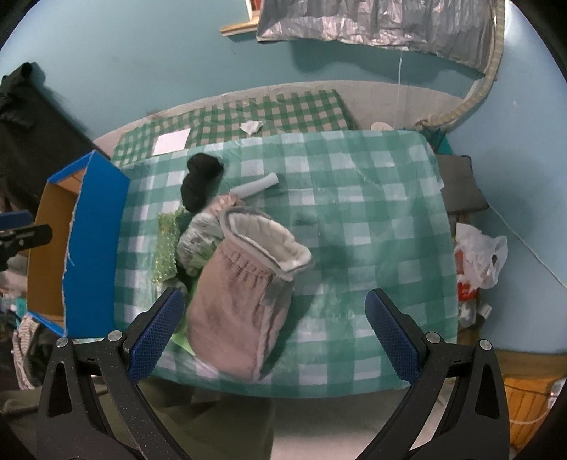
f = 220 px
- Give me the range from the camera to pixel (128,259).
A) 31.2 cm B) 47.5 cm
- A) 31.2 cm
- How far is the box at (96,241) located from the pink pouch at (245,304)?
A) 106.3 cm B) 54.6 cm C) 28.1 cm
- C) 28.1 cm
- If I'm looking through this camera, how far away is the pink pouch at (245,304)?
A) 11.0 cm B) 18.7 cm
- B) 18.7 cm
